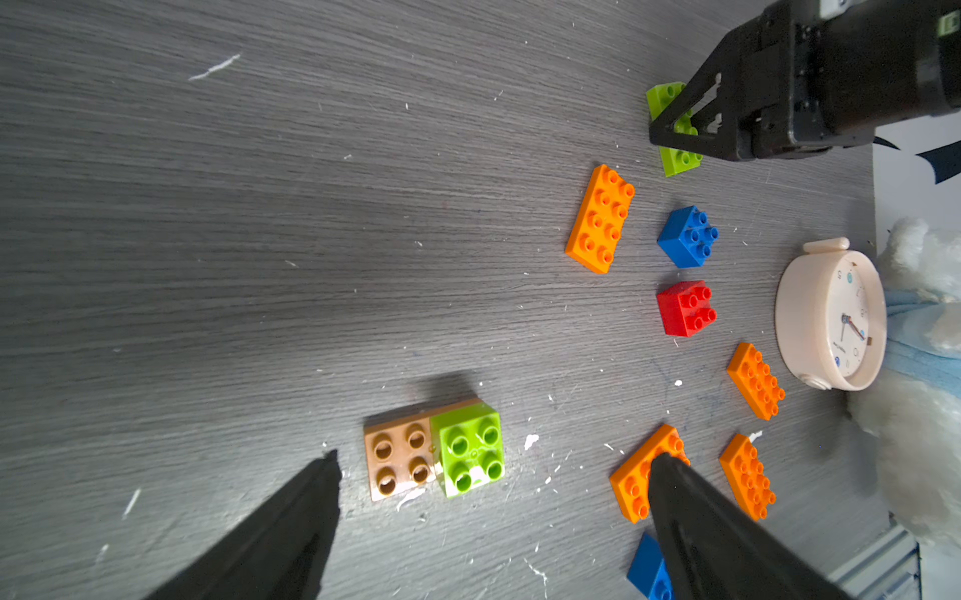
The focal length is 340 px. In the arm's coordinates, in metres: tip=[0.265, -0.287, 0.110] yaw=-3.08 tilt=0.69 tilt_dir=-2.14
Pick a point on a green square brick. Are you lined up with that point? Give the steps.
Green square brick: at (469, 450)
Going straight down, the gripper lands at: (410, 401)
Gap right in the image: about 0.022 m
Gap up in the image: about -0.018 m
Image right, in the arm's axes = (cos(yaw), sin(yaw)) = (cos(-3.08), sin(-3.08)) = (-0.998, -0.062)
Image up, in the arm's axes = (-sin(yaw), cos(yaw)) = (0.062, -0.998)
Move = gap right * image right + gap up * image up = 0.022 * (-0.998, -0.062) + (-0.018) * (0.062, -0.998) = (-0.023, 0.017) m
Goal = tip + move = (0.265, -0.287) + (-0.023, 0.017) = (0.242, -0.270) m
Distance to move = sqrt((-0.023)^2 + 0.017^2) = 0.029 m
Lined up (within 0.02 m)? 0.029 >= 0.02, so no
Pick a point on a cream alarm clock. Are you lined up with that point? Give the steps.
Cream alarm clock: at (832, 316)
Going straight down, the gripper lands at: (410, 401)
Gap right in the image: about 0.381 m
Gap up in the image: about 0.040 m
Image right, in the arm's axes = (cos(yaw), sin(yaw)) = (cos(-3.08), sin(-3.08)) = (-0.998, -0.062)
Image up, in the arm's axes = (-sin(yaw), cos(yaw)) = (0.062, -0.998)
Move = gap right * image right + gap up * image up = 0.381 * (-0.998, -0.062) + 0.040 * (0.062, -0.998) = (-0.378, -0.064) m
Goal = tip + move = (0.265, -0.287) + (-0.378, -0.064) = (-0.113, -0.351) m
Distance to move = sqrt((-0.378)^2 + (-0.064)^2) = 0.383 m
Lined up (within 0.02 m)? 0.383 >= 0.02, so no
